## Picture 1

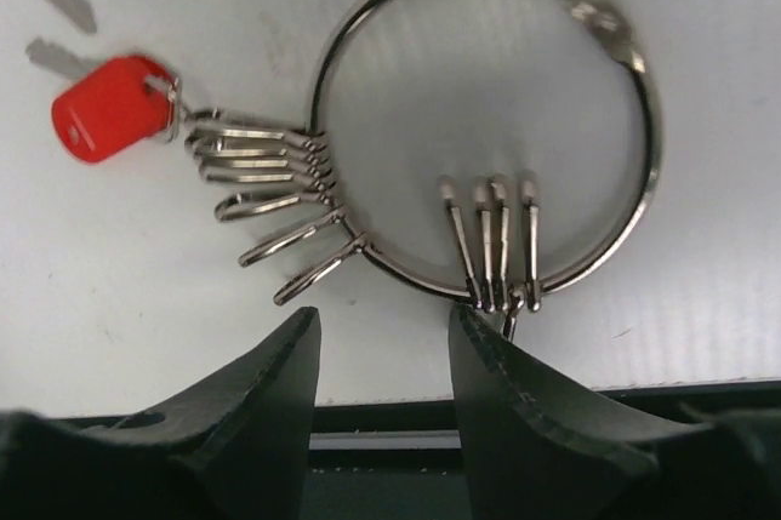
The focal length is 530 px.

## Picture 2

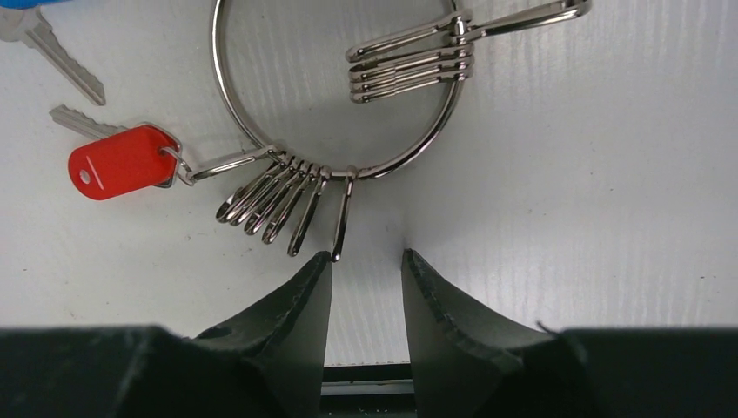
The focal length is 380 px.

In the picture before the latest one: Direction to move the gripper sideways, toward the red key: left.
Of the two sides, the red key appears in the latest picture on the left.
